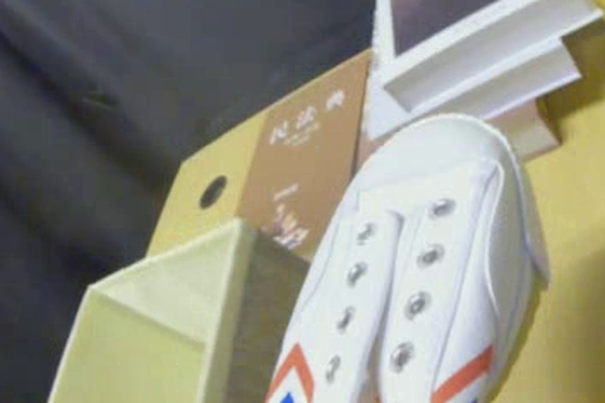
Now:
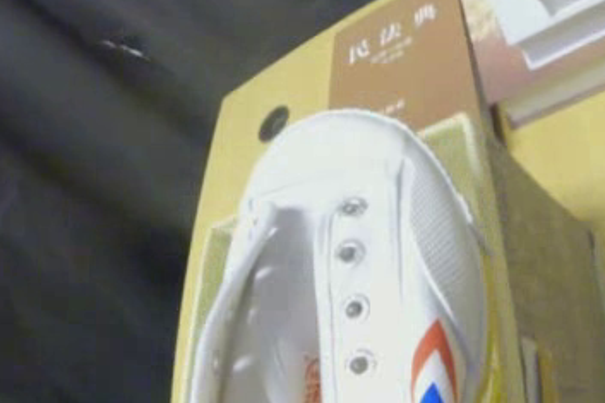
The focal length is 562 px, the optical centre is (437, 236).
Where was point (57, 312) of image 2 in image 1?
[11, 342]
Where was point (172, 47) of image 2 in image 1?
[140, 107]
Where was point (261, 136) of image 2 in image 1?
[201, 203]
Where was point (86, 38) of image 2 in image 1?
[67, 90]
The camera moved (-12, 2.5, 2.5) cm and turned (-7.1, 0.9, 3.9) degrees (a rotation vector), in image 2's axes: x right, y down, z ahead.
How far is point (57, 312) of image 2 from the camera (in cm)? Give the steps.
Same point in image 1: (11, 342)
Lens distortion: too large to triangulate
Estimated depth ≈ 65.4 cm
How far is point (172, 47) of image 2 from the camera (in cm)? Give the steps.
Same point in image 1: (140, 107)
Lens distortion: too large to triangulate
Estimated depth ≈ 83.1 cm
